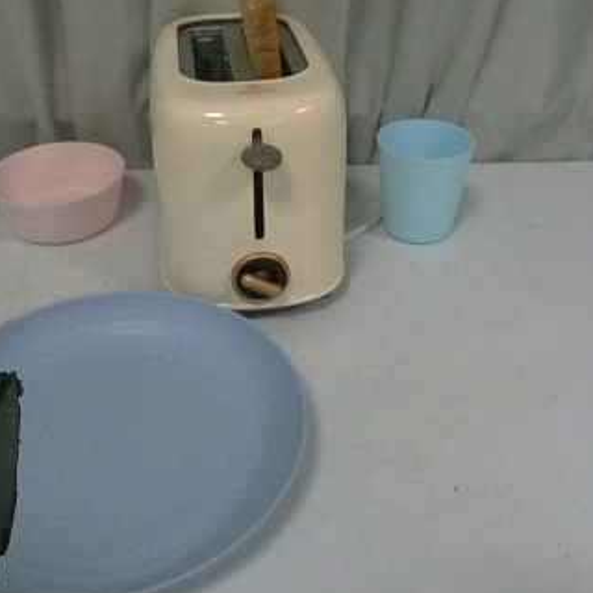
How far must the jaws travel forward to reach the level of the blue plate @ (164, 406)?
A) 1316 mm
B) 760 mm
C) 253 mm
D) 438 mm
C
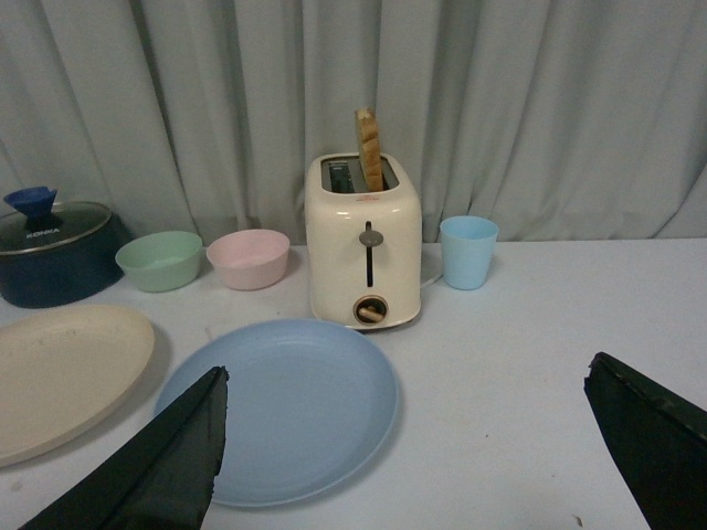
How far must the jaws travel forward to reach the level of the blue plate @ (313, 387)?
A) 134 mm
B) 482 mm
C) 254 mm
C
